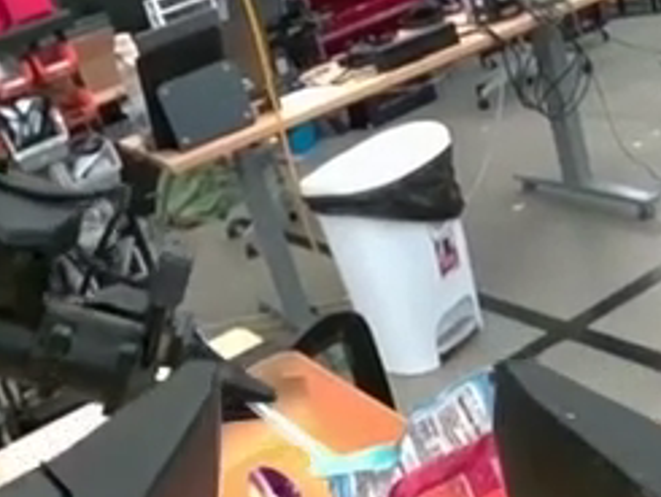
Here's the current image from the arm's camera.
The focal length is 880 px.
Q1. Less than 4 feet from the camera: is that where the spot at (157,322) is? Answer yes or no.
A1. yes

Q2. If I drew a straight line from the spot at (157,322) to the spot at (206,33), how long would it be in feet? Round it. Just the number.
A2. 7

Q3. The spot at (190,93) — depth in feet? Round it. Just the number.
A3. 8

